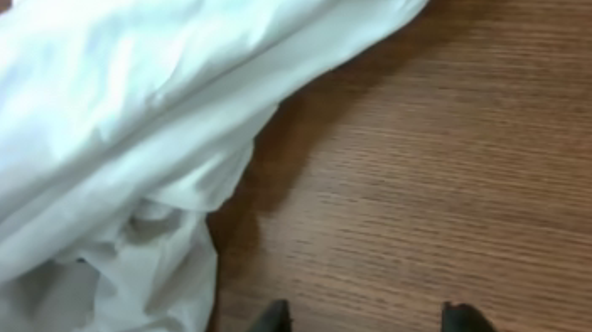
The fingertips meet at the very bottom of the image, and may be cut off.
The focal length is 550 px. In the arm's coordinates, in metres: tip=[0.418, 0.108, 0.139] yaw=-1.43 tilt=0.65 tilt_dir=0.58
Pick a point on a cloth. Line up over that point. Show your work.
Cloth: pixel (26, 203)
Where the gripper would land: (487, 258)
Gap right in the picture ≈ -0.190 m
Gap up in the picture ≈ 0.023 m
Picture right, in the arm's axes = (cos(yaw), sin(yaw)) = (cos(-1.43), sin(-1.43)) = (0.140, -0.990)
Picture up, in the arm's axes = (-sin(yaw), cos(yaw)) = (0.990, 0.140)
Move = gap right · picture right + gap up · picture up = -0.190 · (0.140, -0.990) + 0.023 · (0.990, 0.140) = (-0.004, 0.191) m
Target = tip + move = (0.418, 0.108) + (-0.004, 0.191) = (0.414, 0.299) m
Distance to move = √((-0.004)² + 0.191²) = 0.191 m
Lined up before moving (within 0.02 m)? 0.191 ≥ 0.02, so no
